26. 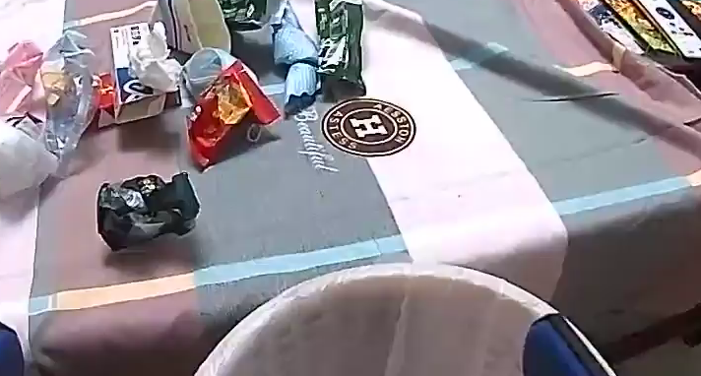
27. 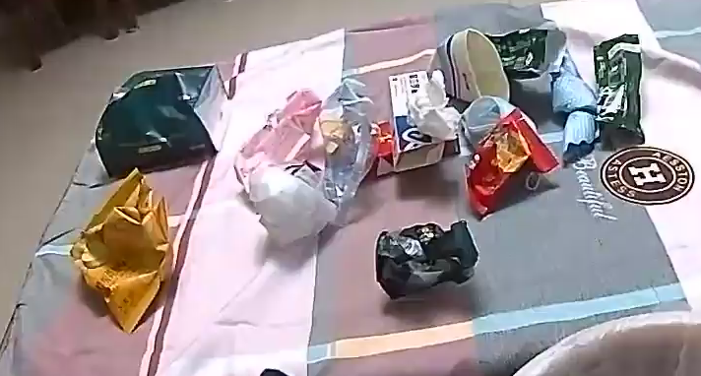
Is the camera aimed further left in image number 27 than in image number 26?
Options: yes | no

yes

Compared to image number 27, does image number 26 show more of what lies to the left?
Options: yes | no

no

